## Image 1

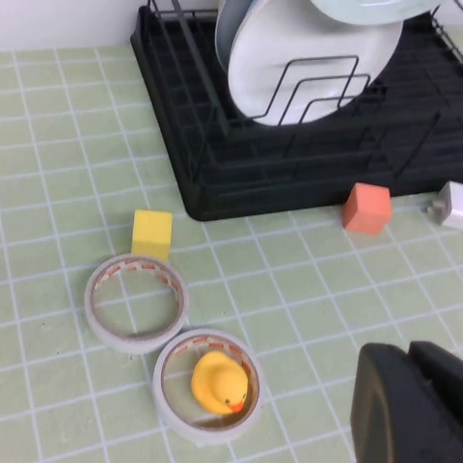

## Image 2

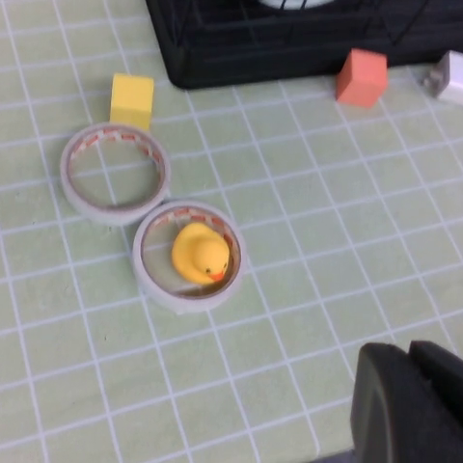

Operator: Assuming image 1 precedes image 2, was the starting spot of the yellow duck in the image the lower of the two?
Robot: yes
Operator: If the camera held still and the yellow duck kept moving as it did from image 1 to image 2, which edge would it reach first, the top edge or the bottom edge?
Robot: the top edge
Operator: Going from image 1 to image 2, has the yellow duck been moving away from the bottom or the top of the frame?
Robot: the bottom
